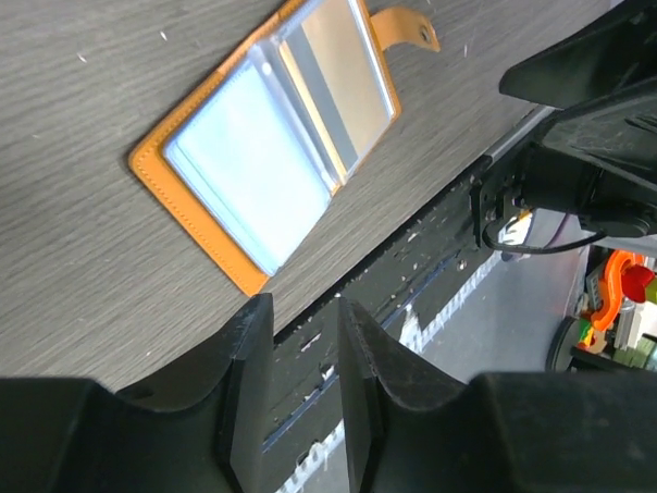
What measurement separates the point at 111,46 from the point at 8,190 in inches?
2.55

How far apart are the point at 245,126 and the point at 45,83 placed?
0.274ft

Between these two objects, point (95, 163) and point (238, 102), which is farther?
point (238, 102)

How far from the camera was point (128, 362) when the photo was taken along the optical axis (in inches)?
8.37

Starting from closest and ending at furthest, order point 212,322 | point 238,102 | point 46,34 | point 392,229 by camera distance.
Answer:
point 46,34, point 238,102, point 212,322, point 392,229

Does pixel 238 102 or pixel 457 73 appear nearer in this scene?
pixel 238 102

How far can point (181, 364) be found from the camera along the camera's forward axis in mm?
88

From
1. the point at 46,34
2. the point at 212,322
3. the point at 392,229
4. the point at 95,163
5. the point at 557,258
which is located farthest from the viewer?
the point at 557,258

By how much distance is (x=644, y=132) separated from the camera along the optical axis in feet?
0.709

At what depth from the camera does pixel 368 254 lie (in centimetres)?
33.9

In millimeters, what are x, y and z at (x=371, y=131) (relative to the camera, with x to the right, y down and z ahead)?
(26, -70, 286)

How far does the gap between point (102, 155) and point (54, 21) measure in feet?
0.158

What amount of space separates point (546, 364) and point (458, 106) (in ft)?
1.925

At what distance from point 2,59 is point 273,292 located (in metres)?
0.169

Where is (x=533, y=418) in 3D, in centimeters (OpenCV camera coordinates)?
(1.4, 1.2, 3.2)

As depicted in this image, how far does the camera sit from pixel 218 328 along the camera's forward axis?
0.247 meters

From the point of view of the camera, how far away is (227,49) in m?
0.208

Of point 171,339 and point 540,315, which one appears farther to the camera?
point 540,315

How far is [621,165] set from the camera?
22.7 centimetres

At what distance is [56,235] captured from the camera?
6.87 inches

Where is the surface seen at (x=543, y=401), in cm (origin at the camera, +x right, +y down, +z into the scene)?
(1.5, 1.1, 3.3)

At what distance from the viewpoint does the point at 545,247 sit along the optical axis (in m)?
0.548

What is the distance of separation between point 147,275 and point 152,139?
6.1 centimetres
